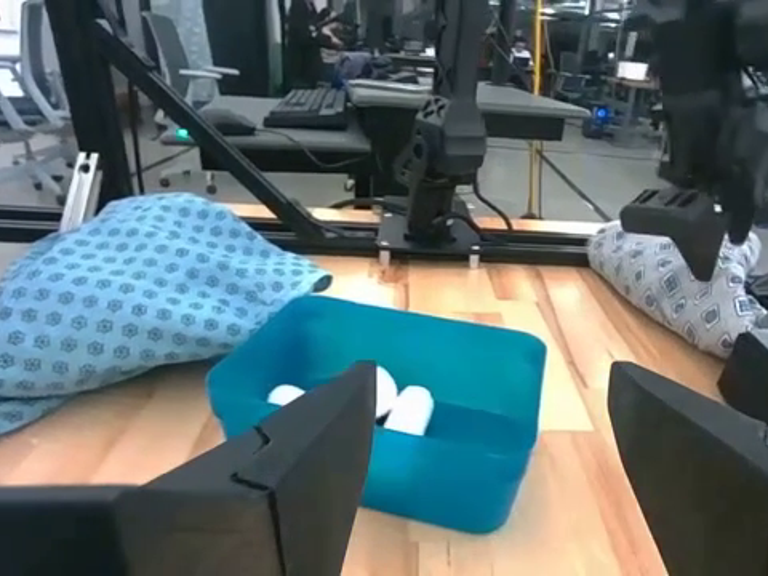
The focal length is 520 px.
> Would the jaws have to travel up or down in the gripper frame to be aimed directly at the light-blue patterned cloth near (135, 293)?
down
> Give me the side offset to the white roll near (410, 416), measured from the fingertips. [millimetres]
left 39 millimetres
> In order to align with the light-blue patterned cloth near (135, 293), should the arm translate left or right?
left
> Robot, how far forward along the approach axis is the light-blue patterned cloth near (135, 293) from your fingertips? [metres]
0.229 metres
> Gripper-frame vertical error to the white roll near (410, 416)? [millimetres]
down 134 millimetres
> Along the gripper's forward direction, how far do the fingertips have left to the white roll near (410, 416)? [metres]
0.184 metres
